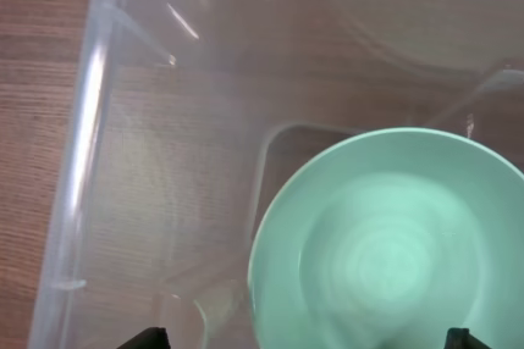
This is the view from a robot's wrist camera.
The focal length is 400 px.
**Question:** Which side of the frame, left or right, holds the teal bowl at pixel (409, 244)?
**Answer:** Right

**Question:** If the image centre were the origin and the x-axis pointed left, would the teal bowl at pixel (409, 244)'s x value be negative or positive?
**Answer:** Negative

